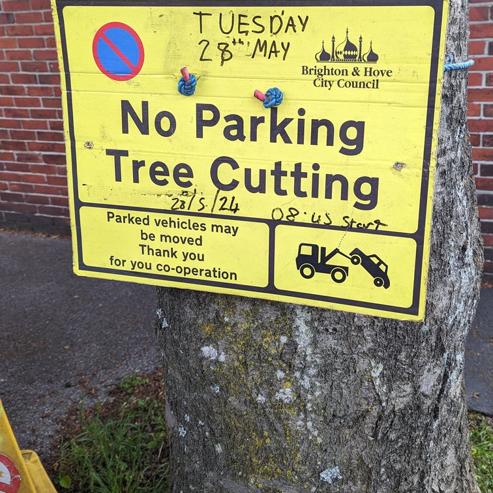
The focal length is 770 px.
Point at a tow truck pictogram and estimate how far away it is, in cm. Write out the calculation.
Location: (336, 270)
Endpoints: (297, 257), (387, 271)
Size in the image = sqrt((387 - 297)**2 + (271 - 257)**2) = 91 px
True size ~ 15.7 cm
Distance from the camera = focal length * true size / size in the image = 770 * 15.7 / 91 = 132.8 cm
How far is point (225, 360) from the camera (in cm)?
141.4
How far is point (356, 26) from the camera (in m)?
1.219
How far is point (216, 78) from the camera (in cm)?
130.6
